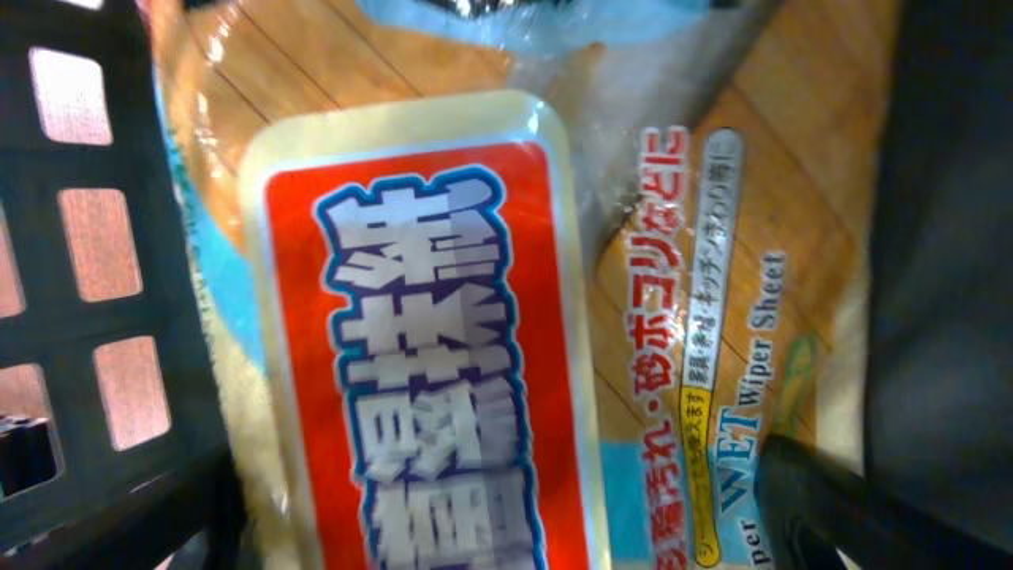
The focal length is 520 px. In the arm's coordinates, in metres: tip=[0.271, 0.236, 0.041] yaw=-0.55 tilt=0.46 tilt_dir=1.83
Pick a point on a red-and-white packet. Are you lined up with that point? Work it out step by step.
Red-and-white packet: at (421, 333)
Going straight down, the gripper lands at: (504, 468)
Gap right in the picture ≈ -0.010 m
Gap up in the picture ≈ 0.027 m
Picture right, in the arm's axes = (cos(yaw), sin(yaw)) = (cos(-0.55), sin(-0.55)) = (0.853, -0.523)
Picture up, in the arm's axes = (-sin(yaw), cos(yaw)) = (0.523, 0.853)
Move = gap right × picture right + gap up × picture up = -0.010 × (0.853, -0.523) + 0.027 × (0.523, 0.853) = (0.006, 0.028) m
Target = tip + move = (0.271, 0.236) + (0.006, 0.028) = (0.277, 0.264) m
Length of the move = √(0.006² + 0.028²) = 0.029 m
Lined up (within 0.02 m)? 0.029 ≥ 0.02, so no
